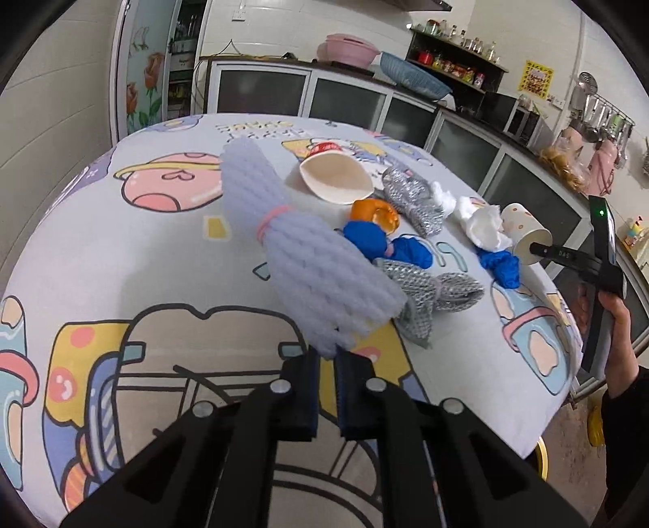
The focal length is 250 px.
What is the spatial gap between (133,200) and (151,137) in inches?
9.81

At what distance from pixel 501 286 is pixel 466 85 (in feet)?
6.94

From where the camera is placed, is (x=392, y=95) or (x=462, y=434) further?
(x=392, y=95)

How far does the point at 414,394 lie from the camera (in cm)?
14.1

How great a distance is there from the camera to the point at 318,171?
25.9 centimetres

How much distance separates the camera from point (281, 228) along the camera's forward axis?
0.347 ft

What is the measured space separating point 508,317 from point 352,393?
0.797 ft

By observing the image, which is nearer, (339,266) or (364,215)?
(339,266)

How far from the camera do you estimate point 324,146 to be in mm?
274

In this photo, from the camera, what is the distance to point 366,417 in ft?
0.22

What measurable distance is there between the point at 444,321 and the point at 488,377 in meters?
0.06

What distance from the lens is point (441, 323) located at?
19.0cm

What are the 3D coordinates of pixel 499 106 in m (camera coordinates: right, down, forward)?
(1.056, -1.026, 0.959)

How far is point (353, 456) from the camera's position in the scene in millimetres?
109

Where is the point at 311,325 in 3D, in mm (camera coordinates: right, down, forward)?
(-5, 20, 102)

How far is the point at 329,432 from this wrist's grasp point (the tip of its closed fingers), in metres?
0.05

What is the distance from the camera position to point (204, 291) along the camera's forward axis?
15.7 centimetres

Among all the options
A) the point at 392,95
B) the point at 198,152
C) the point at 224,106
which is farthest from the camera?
the point at 392,95

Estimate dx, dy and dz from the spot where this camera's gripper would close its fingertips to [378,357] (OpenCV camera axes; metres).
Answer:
(0.036, 0.019, 0.027)

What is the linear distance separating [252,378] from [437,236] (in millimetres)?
268

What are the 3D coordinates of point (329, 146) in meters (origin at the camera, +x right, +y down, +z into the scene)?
(0.006, -0.155, 0.270)

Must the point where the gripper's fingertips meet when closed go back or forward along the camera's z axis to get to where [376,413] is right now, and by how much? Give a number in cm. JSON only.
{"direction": "back", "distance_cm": 6.3}

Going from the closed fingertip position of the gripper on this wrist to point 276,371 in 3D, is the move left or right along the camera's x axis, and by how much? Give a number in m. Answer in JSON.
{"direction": "left", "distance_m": 0.028}

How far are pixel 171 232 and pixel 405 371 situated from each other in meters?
0.21

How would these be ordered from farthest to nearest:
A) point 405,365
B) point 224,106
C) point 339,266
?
point 224,106 → point 405,365 → point 339,266

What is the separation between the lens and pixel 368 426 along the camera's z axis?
0.208 ft
